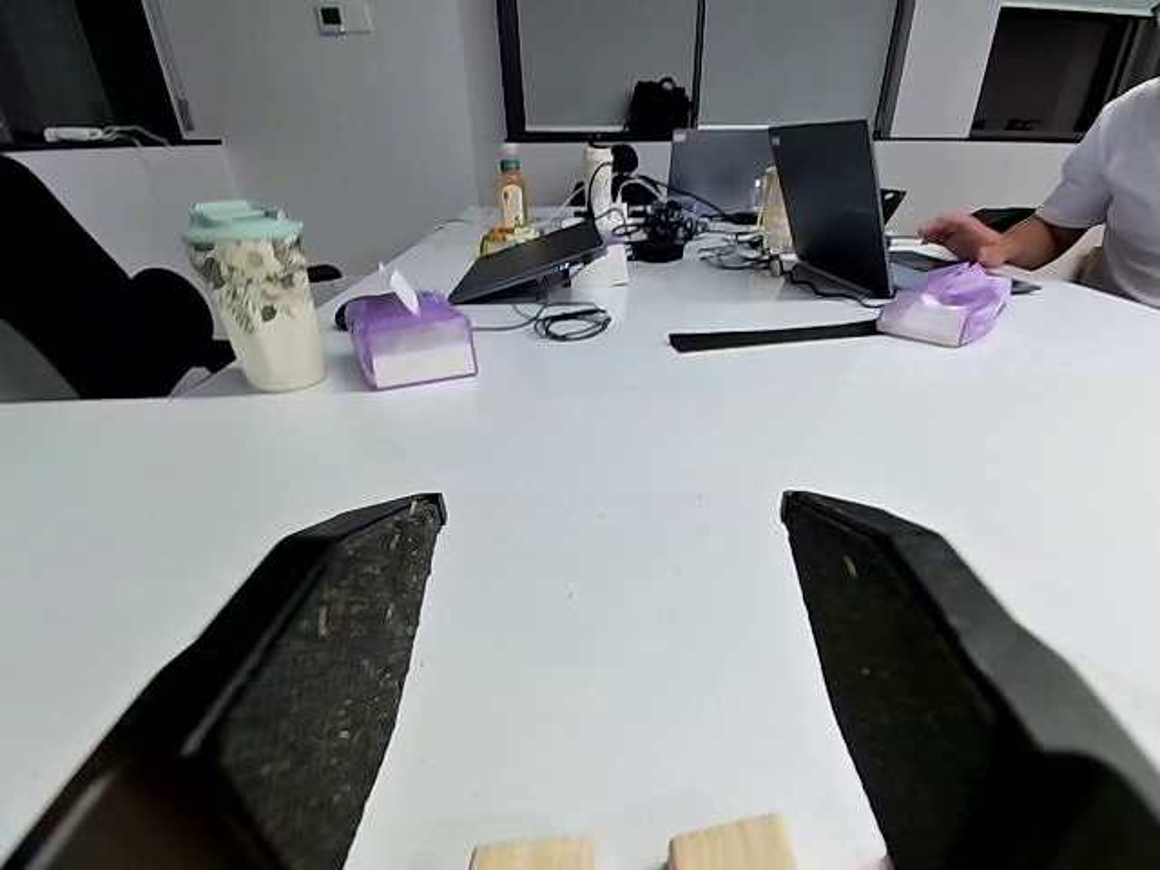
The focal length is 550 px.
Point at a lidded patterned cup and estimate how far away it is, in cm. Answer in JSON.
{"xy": [254, 298], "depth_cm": 45.3}
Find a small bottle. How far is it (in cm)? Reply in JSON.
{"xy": [513, 189], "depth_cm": 115.1}
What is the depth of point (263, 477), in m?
0.375
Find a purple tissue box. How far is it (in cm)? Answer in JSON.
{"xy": [414, 341], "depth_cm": 50.0}
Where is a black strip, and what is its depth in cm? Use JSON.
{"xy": [769, 338], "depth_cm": 64.4}
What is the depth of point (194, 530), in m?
0.324
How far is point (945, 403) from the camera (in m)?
0.484
